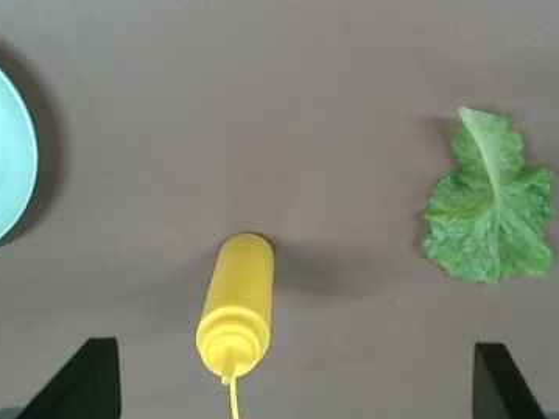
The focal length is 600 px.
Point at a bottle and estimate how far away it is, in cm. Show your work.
Pixel: (235, 310)
Edge pixels: (196, 329), (268, 345)
Size in pixels = sqrt((268 - 196)^2 + (345 - 329)^2) = 74 px
Real size ≈ 4.8 cm
Depth = focal length * real size / size in pixels = 600 * 4.8 / 74 = 38.9 cm
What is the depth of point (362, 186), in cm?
51.2
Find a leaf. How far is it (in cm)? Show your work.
Pixel: (491, 217)
Edge pixels: (479, 282), (510, 125)
Size in pixels = sqrt((510 - 479)^2 + (282 - 125)^2) = 160 px
Real size ≈ 14.1 cm
Depth = focal length * real size / size in pixels = 600 * 14.1 / 160 = 52.9 cm
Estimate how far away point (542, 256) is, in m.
0.504
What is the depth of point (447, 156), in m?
0.508
